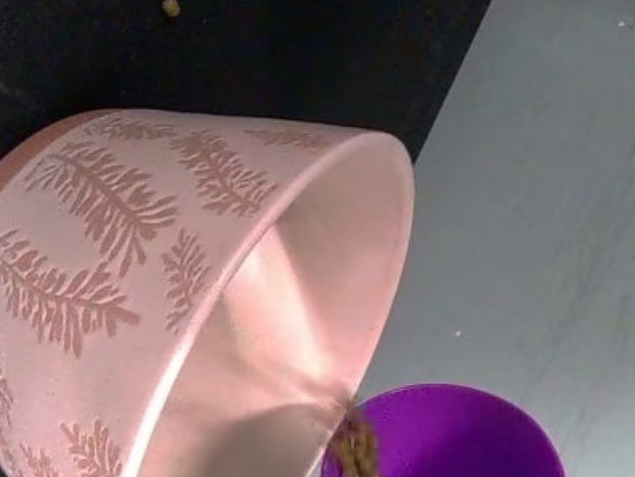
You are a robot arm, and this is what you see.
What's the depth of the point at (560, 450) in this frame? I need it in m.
~0.645 m
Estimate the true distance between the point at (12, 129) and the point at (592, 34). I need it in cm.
~72.3 cm
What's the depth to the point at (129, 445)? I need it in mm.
~112 mm
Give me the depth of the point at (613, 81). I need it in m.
~0.706 m
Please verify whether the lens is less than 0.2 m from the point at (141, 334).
yep
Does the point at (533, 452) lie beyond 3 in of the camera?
yep
